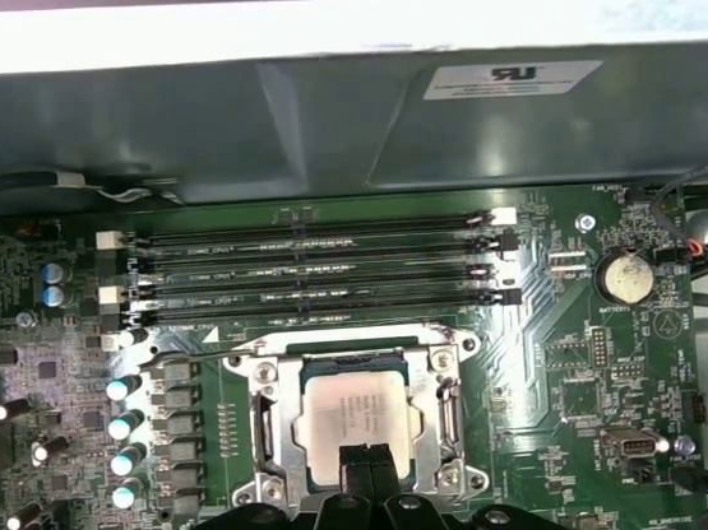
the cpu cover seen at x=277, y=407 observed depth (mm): 194
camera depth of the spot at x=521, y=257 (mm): 209
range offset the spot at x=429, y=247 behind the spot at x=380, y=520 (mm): 93
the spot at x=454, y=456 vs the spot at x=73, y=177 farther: spot at x=454, y=456
